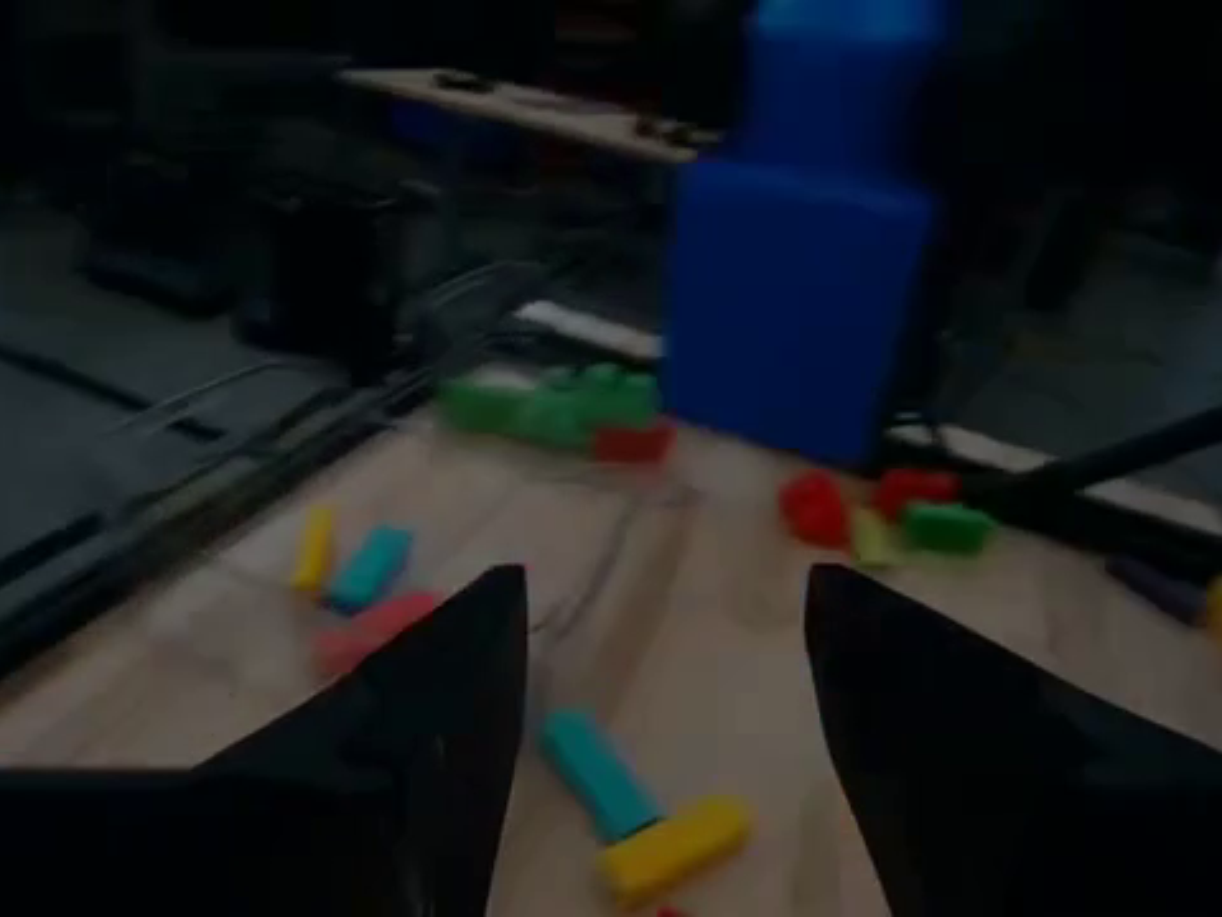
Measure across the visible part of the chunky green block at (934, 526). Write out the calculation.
Physical size ≈ 7.0 cm
Edges: (901, 522), (987, 533)
Size in the image = √((987 - 901)² + (533 - 522)²) = 87 px
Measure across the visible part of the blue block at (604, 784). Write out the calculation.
Physical size ≈ 7.1 cm
Edges: (556, 714), (635, 829)
Size in the image = √((635 - 556)² + (829 - 714)²) = 140 px
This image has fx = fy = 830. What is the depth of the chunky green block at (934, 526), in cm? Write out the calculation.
Depth = focal length × physical size / size in the image = 830 × 7.0 / 87 = 66.8 cm
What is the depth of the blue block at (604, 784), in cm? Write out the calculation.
Depth = focal length × physical size / size in the image = 830 × 7.1 / 140 = 42.1 cm
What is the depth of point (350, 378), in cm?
249.1
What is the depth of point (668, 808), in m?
0.41
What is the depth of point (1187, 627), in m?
0.62
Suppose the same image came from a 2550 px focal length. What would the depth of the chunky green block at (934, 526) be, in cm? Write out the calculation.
Depth = focal length × physical size / size in the image = 2550 × 7.0 / 87 = 205.2 cm
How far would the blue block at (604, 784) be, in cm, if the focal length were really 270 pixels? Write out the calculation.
Depth = focal length × physical size / size in the image = 270 × 7.1 / 140 = 13.7 cm
